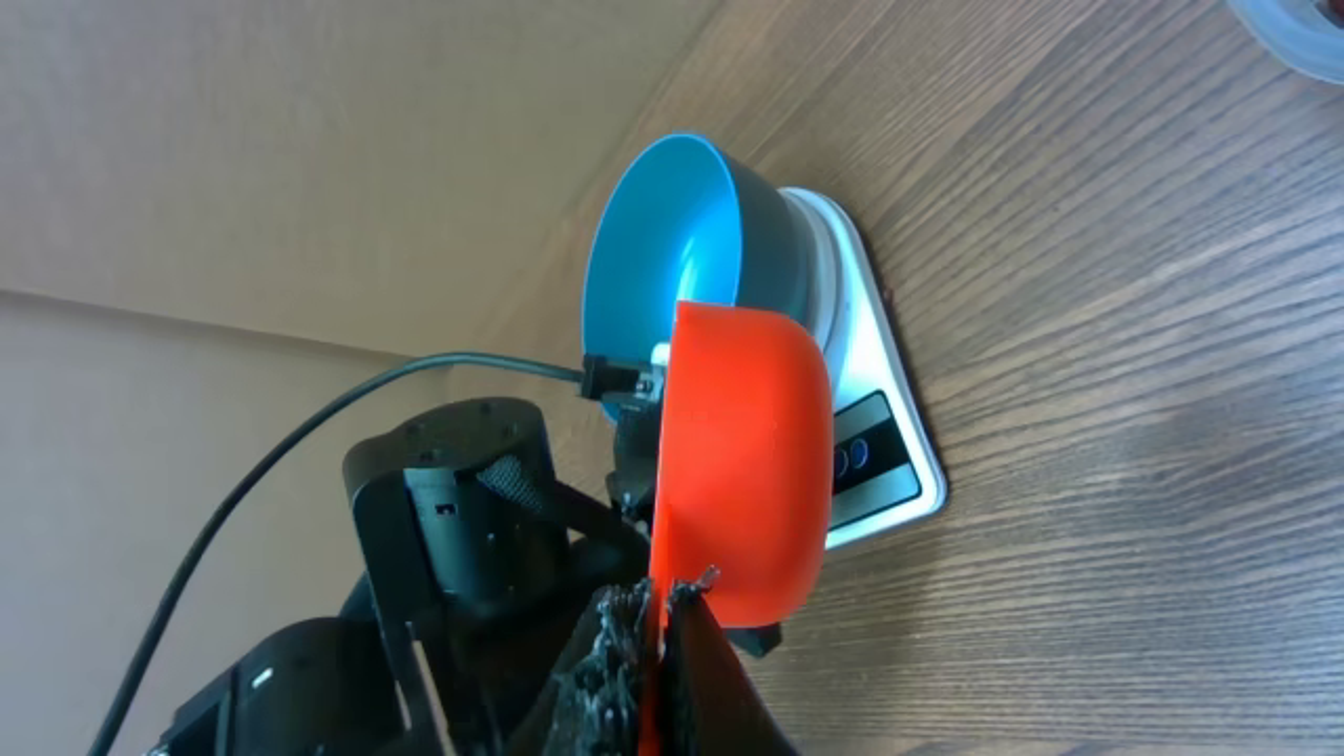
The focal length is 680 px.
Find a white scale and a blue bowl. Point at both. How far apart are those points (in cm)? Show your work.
White scale: pixel (889, 473), depth: about 33.3 cm
Blue bowl: pixel (698, 240), depth: about 43.7 cm
Offset across the image: about 16.1 cm
Depth offset = 43.7 - 33.3 = 10.4 cm
Straight-line distance = sqrt(offset across the image^2 + depth offset^2) = sqrt(16.1^2 + 10.4^2) = 19.2 cm
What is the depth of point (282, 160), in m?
0.637
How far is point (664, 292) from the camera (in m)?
0.455
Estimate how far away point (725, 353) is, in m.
0.114
